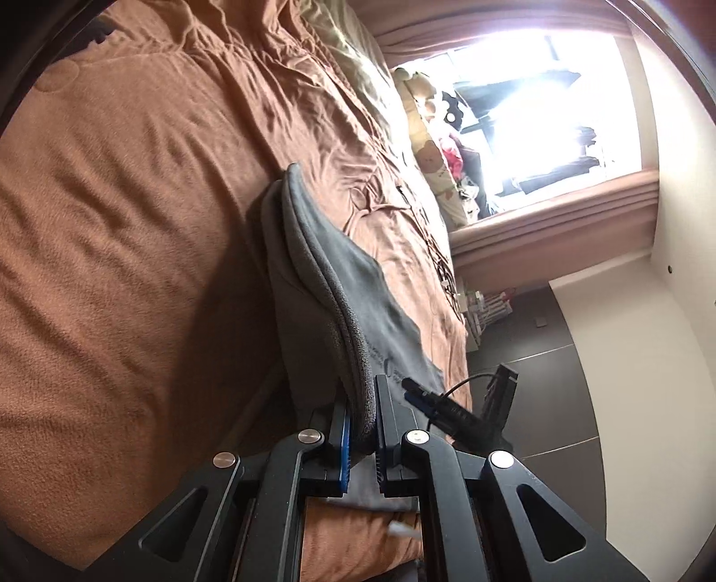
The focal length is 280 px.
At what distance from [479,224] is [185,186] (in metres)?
1.838

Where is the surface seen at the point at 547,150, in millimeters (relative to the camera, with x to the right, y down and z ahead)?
(1494, -1262, 1510)

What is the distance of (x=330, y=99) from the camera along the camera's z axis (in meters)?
0.477

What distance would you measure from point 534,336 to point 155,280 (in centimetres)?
218.9

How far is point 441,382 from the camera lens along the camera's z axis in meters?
0.604

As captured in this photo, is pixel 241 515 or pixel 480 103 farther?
pixel 480 103

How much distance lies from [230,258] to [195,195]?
0.066 m

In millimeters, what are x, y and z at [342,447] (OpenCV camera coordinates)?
(-5, 41, 76)

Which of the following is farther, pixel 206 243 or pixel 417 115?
pixel 417 115

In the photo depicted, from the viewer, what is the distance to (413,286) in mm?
667

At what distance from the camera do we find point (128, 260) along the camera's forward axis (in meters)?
0.130

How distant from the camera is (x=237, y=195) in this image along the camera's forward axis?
234 millimetres

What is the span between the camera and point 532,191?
1705 mm

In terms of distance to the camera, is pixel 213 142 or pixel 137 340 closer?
pixel 137 340

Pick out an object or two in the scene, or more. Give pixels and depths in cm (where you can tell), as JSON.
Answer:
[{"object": "grey garment", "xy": [313, 269]}, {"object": "brown bedspread", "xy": [134, 224], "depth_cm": 13.7}, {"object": "bright window", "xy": [560, 112]}]

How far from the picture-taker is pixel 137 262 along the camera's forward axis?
5.37 inches

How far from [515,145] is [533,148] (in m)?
0.153

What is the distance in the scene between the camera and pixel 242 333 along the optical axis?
8.04 inches
